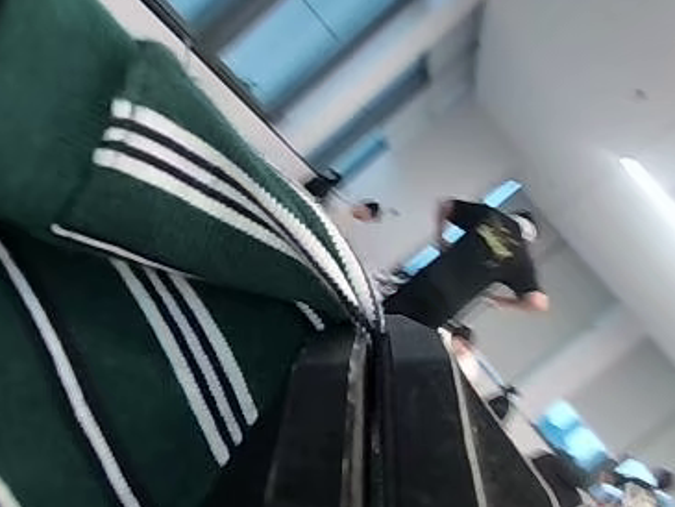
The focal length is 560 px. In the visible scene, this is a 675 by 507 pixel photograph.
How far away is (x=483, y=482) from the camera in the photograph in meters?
0.057

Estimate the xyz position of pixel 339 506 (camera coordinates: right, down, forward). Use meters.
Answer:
(0.000, 0.026, 0.056)

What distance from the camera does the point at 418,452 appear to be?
0.060 meters

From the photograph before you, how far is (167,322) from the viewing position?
10.3 cm

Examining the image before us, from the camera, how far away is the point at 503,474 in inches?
2.30

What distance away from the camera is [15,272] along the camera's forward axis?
10.6 centimetres

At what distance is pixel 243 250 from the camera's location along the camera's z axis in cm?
9.3

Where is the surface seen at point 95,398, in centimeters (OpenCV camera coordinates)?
(-4.4, 2.7, 10.1)

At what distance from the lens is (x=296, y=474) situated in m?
0.058

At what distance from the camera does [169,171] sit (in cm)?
9.0

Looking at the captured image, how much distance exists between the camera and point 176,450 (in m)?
0.098

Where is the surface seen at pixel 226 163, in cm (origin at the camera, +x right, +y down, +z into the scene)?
(-1.7, -1.4, 9.2)
